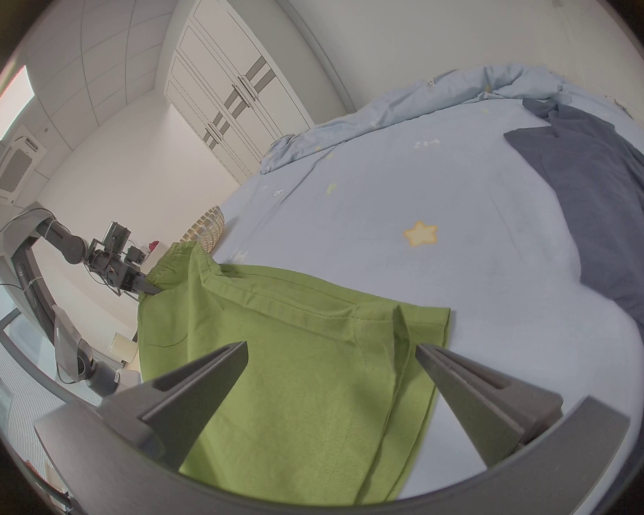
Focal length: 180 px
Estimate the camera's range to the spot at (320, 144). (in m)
About 0.651 m from the camera.
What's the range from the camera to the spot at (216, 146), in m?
Depth: 1.790 m.
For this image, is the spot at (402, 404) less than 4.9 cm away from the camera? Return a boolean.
False
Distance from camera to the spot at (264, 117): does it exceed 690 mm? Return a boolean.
True
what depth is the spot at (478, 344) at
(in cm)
8.6 cm.
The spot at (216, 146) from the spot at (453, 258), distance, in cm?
approx 249.2 cm
